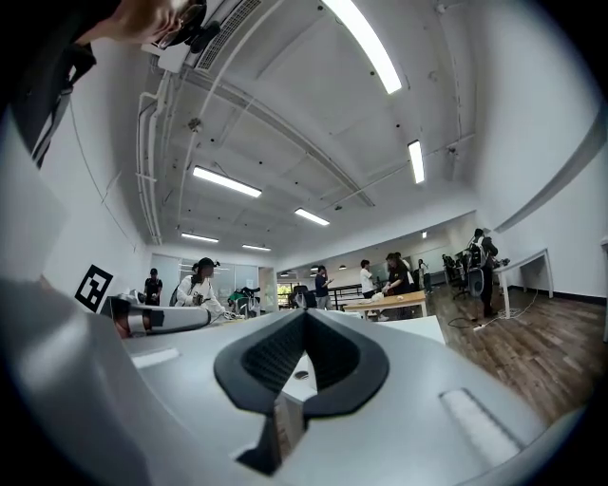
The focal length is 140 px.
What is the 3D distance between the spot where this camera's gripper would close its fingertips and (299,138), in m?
2.548

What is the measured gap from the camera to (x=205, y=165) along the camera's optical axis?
2.376 metres

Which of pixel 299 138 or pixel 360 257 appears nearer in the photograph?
pixel 299 138

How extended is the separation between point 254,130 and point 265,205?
91.39 inches

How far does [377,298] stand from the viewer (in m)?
1.986

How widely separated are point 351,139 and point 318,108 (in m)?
0.781

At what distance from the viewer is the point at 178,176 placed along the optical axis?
8.191ft

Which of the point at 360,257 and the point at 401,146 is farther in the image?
the point at 360,257

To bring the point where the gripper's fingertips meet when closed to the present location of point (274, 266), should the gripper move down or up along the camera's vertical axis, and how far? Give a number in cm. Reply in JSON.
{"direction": "down", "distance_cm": 114.6}

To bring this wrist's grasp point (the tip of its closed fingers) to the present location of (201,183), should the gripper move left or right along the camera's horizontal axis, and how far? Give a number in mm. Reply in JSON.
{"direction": "left", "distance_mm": 2481}

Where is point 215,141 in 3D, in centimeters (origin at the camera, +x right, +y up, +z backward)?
(-157.6, 168.7, -194.0)

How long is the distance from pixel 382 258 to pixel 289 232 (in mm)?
4341

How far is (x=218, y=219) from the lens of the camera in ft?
14.850

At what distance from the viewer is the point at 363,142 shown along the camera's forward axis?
2.166m

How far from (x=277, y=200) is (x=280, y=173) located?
108.9 cm

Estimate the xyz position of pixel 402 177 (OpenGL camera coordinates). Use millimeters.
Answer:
(2320, 1527, -2953)

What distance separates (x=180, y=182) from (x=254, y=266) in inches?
161.82

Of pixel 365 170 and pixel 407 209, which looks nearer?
pixel 365 170

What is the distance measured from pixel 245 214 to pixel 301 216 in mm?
1885

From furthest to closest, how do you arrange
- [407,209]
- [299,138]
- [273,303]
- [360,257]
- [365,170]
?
[360,257], [273,303], [407,209], [365,170], [299,138]

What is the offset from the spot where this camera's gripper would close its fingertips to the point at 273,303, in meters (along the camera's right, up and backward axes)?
(-1.277, -2.375, -5.033)

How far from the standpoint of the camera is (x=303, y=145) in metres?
2.149

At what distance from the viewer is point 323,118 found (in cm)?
175.1

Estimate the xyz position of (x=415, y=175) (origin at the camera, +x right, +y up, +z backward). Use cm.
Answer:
(196.5, 117.0, -210.1)

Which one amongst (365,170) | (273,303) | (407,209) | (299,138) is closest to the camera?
(299,138)

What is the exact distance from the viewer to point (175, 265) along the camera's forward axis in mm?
4205

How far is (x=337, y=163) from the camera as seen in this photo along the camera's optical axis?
256.5 centimetres
